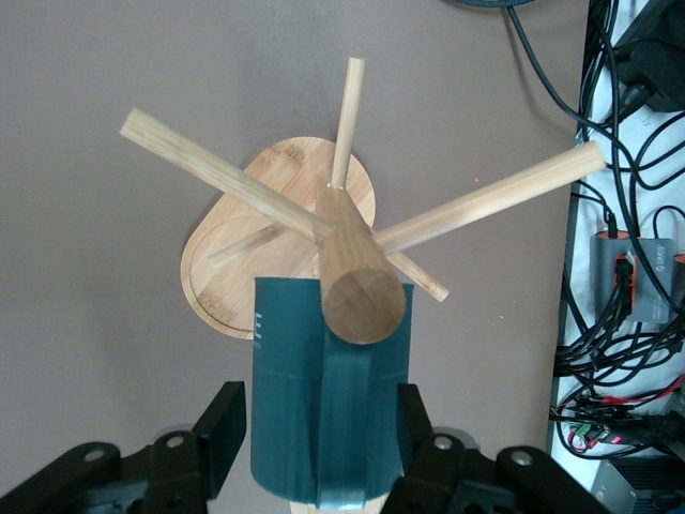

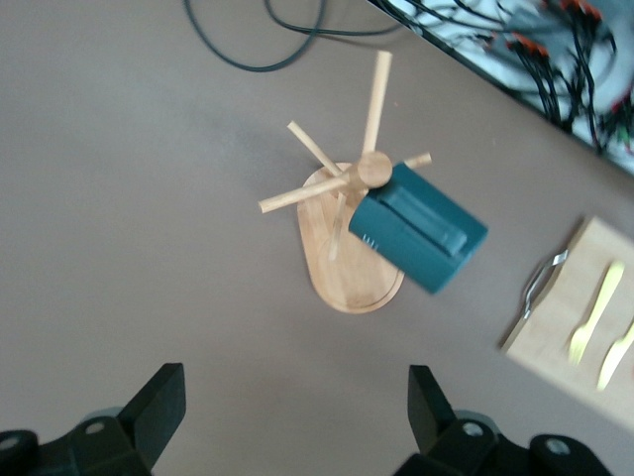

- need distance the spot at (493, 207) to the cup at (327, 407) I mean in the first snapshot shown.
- 92 mm.
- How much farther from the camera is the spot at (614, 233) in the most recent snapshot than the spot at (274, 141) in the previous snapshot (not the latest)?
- 190 mm.
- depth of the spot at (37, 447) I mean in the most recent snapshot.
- 102 mm.
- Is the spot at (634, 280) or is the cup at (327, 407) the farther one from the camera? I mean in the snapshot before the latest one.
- The spot at (634, 280).
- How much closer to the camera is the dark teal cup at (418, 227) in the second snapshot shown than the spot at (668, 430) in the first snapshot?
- 200 mm.
